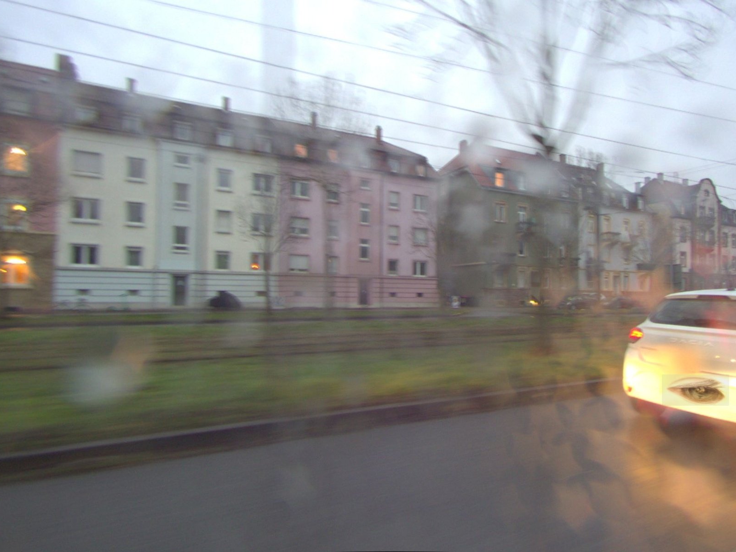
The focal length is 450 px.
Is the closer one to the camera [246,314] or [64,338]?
[64,338]

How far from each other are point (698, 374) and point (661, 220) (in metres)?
71.5

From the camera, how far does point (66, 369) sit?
756 centimetres

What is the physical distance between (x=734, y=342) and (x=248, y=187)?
36570 millimetres

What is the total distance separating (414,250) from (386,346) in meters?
34.0

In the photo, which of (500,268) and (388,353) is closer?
(388,353)

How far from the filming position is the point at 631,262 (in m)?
57.5

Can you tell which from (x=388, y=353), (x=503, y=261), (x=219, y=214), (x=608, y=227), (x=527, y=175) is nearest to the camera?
(x=527, y=175)

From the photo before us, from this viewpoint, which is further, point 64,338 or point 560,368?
point 64,338

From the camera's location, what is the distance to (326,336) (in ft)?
41.3

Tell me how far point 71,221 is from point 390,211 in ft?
81.0

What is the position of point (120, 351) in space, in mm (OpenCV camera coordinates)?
(-5157, 1518, 9833)

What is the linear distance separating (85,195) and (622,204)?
189 ft

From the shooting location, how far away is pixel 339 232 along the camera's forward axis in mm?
40332

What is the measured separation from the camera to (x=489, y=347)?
9.39 meters

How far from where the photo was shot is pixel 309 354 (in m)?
9.11

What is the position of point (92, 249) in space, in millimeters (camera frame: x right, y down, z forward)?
(-22251, -2070, 38210)

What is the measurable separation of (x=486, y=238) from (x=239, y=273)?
25.4 meters

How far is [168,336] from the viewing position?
13032 mm

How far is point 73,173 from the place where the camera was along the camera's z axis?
32254 millimetres

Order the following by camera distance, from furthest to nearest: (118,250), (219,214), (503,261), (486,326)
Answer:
(503,261) > (219,214) > (118,250) > (486,326)

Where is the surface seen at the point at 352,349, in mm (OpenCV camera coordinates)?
(-334, 1557, 9958)

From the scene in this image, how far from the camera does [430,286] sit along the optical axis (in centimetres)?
4418
